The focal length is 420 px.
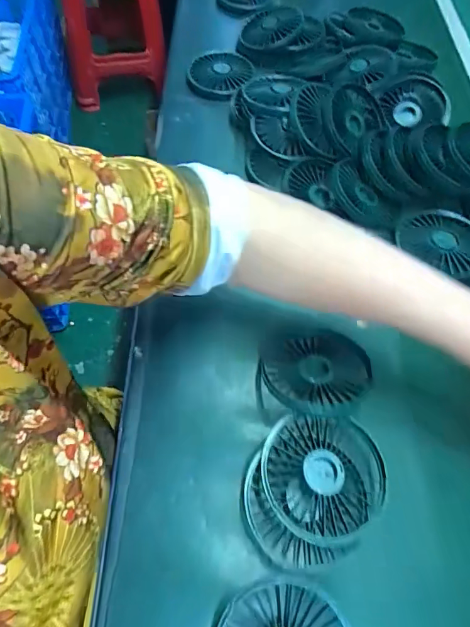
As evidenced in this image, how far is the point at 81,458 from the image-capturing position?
0.256 meters

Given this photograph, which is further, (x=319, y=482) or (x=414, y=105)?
(x=414, y=105)

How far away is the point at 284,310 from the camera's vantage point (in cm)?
39.6

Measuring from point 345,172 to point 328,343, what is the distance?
0.186 m

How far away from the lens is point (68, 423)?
0.796 feet

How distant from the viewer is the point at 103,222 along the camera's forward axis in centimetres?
21.4

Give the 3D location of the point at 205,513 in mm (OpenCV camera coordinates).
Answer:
(-22, 144, 311)

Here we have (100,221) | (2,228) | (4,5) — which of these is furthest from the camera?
(4,5)

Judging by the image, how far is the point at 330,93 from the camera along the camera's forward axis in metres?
0.448

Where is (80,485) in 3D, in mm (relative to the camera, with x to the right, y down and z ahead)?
(-90, 100, 248)

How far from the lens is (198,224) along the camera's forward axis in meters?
0.254

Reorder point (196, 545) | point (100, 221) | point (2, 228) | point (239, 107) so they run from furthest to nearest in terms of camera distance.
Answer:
point (239, 107) → point (196, 545) → point (100, 221) → point (2, 228)

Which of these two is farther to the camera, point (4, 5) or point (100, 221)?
point (4, 5)

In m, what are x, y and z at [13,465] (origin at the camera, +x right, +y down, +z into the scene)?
(-0.113, 0.077, 0.216)

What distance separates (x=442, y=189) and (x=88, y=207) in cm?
38.4

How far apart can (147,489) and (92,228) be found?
7.91 inches

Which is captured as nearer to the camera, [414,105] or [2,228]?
[2,228]

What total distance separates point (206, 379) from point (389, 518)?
0.184 metres

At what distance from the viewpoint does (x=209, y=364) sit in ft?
1.159

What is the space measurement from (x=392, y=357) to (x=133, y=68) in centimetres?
137.6

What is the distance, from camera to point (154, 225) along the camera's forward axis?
23.5 centimetres

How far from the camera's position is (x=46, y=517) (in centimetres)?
22.4

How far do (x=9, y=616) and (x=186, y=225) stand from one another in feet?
0.719
